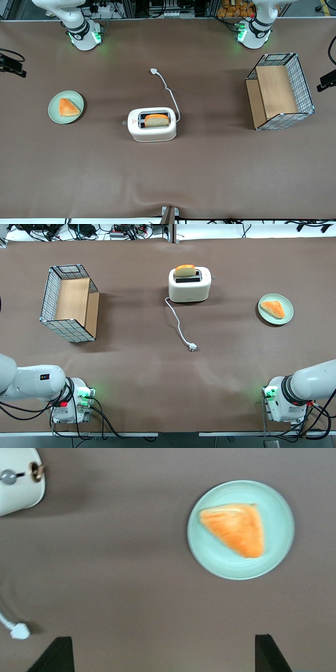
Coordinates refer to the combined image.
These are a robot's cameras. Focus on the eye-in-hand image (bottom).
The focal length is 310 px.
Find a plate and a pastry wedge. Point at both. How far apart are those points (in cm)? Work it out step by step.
Plate: pixel (278, 551), depth ≈ 61.1 cm
Pastry wedge: pixel (232, 529), depth ≈ 57.2 cm
Offset in the image plane ≈ 10.6 cm
Depth offset = 61.1 - 57.2 = 3.9 cm
Distance = √(offset in the image plane² + depth offset²) = √(10.6² + 3.9²) = 11.3 cm
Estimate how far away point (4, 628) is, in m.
0.71
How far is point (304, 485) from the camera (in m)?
0.59
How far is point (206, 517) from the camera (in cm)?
58.5
